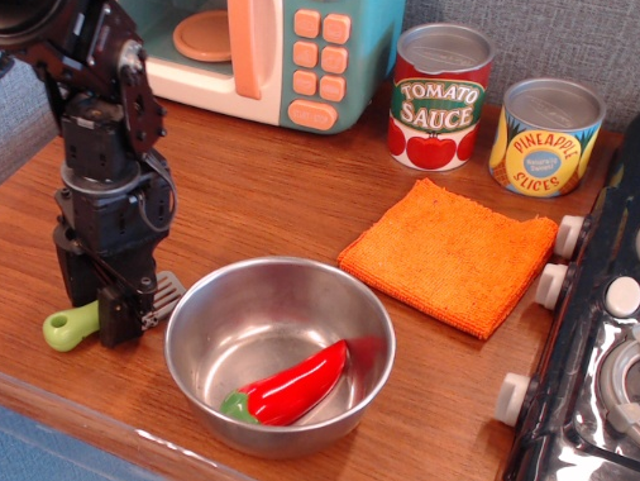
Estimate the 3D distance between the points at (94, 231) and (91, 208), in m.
0.014
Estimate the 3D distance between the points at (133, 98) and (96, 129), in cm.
2.5
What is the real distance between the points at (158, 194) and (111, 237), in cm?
3.4
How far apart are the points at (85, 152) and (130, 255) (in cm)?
6.5
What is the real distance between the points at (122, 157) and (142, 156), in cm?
1.0
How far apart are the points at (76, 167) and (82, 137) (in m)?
0.020
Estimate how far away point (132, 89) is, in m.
0.350
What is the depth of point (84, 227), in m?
0.414
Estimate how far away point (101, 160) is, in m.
0.377
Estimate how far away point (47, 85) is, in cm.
35.9
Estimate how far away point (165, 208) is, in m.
0.422
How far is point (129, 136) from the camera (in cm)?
36.8
